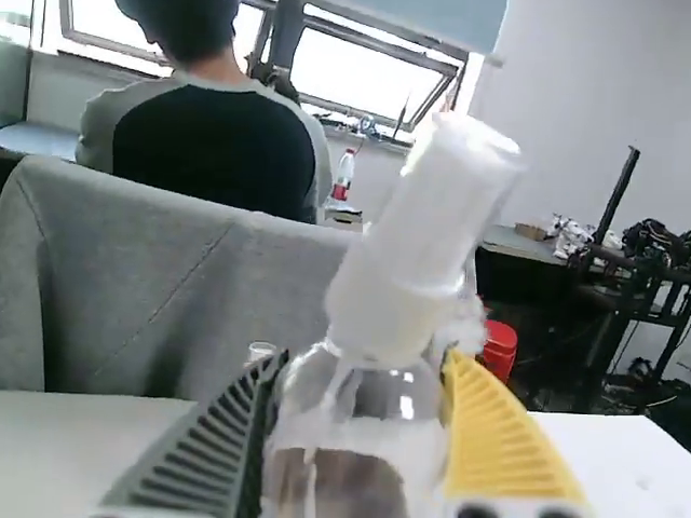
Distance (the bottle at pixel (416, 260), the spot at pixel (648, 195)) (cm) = 282
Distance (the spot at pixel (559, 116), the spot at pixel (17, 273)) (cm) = 247
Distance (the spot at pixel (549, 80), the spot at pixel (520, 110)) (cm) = 18
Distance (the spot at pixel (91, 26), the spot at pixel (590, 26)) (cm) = 218
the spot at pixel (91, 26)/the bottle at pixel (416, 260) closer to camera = bottle at pixel (416, 260)
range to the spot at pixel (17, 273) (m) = 0.41
